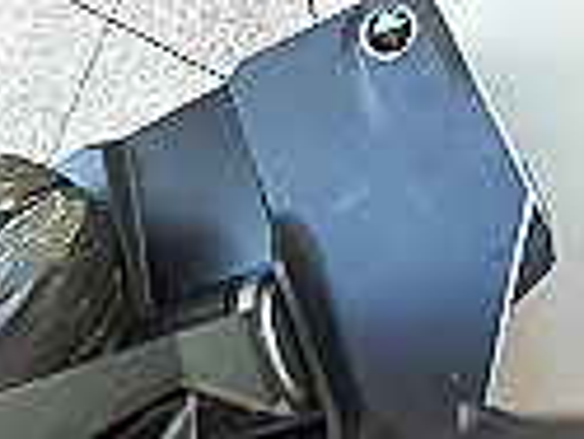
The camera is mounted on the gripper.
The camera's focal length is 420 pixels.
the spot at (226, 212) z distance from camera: 485 mm
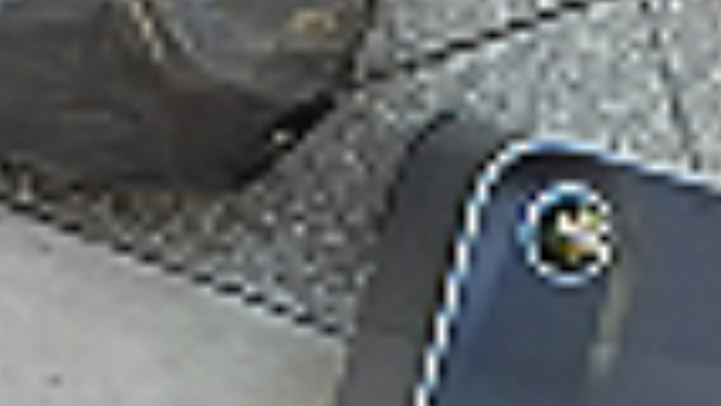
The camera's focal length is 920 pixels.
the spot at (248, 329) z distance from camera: 757 mm
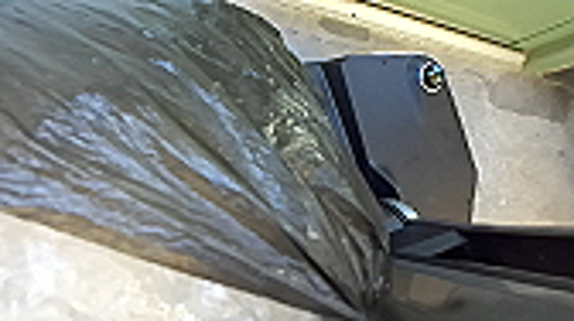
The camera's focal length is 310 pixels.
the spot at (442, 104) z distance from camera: 576 mm
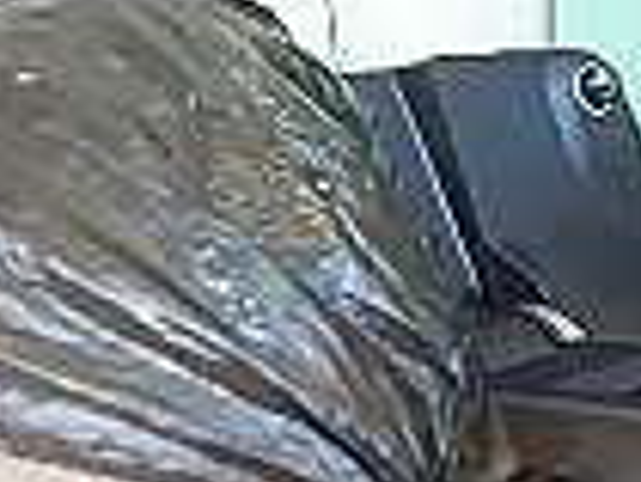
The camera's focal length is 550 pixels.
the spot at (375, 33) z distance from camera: 840 mm
